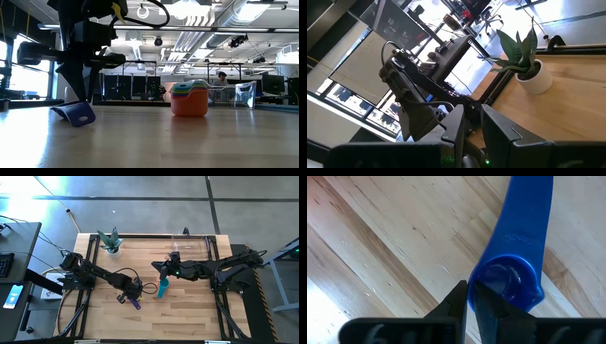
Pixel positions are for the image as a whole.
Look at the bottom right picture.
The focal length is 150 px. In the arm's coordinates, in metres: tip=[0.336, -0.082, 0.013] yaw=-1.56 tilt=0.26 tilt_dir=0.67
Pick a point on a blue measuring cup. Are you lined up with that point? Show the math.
Blue measuring cup: at (508, 277)
Spot straight below the gripper: (473, 279)
Offset right in the picture ~ 0.026 m
Offset up in the picture ~ 0.008 m
Picture right, in the arm's axes = (cos(yaw), sin(yaw)) = (cos(-1.56), sin(-1.56)) = (0.011, -1.000)
Picture up, in the arm's axes = (-sin(yaw), cos(yaw)) = (1.000, 0.011)
Move = offset right * picture right + offset up * picture up = 0.026 * (0.011, -1.000) + 0.008 * (1.000, 0.011) = (0.008, -0.026) m
Target = tip + move = (0.336, -0.082) + (0.008, -0.026) = (0.344, -0.108) m
Distance to move = sqrt(0.008**2 + (-0.026)**2) = 0.027 m
Lined up (within 0.02 m)? 0.027 >= 0.02, so no
